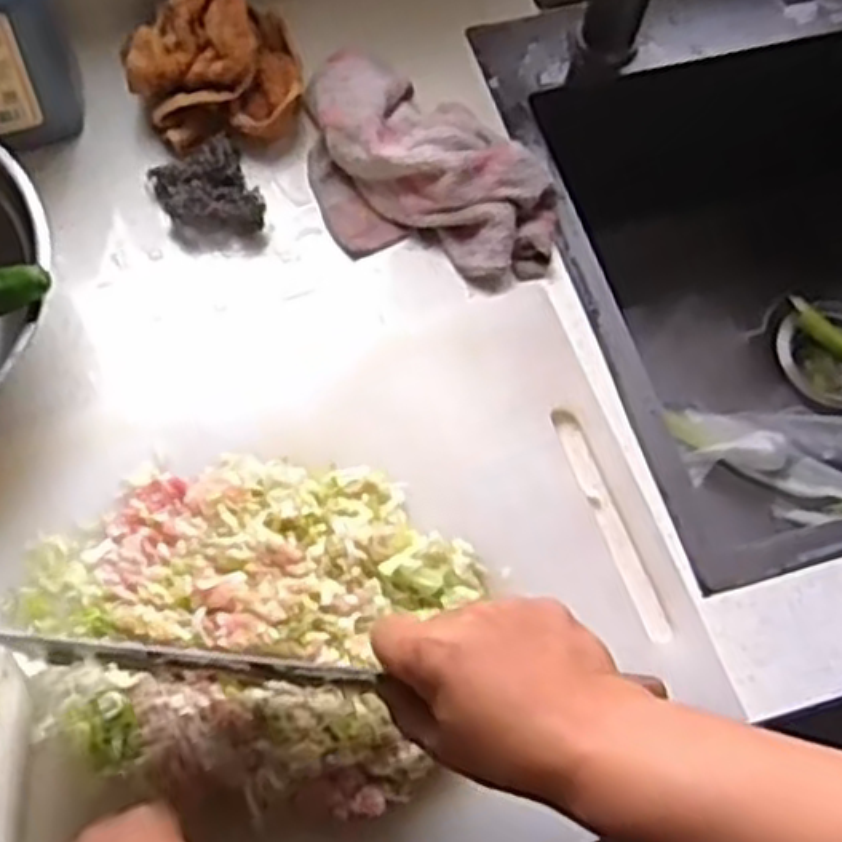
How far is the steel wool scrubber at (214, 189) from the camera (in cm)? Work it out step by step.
Opposite edges: (203, 141), (253, 240)
Real size ~ 7.5 cm
Apparent size = sqrt((253 - 203)**2 + (240 - 141)**2) = 111 px
Focal length ~ 1090 px
Depth = focal length * real size / apparent size = 1090 * 7.5 / 111 = 73.6 cm
